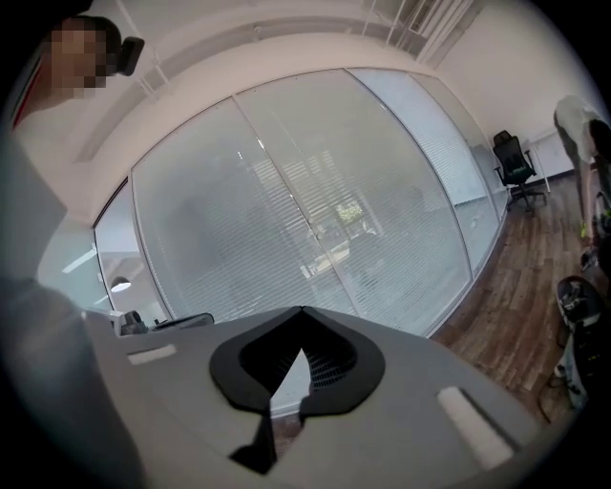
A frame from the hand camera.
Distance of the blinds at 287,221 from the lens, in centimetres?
The camera is separated from the blinds at 287,221 by 64.6 cm.

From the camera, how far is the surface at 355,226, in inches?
The camera is separated from the surface at 355,226 by 26.1 in.

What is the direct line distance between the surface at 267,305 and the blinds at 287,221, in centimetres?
Between the surface at 267,305 and the blinds at 287,221, the distance is 40.1 cm.

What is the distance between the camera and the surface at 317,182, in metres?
In camera coordinates, the surface at 317,182 has a depth of 0.659 m.

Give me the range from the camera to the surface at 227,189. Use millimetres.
In camera coordinates, the surface at 227,189 has a depth of 637 mm.

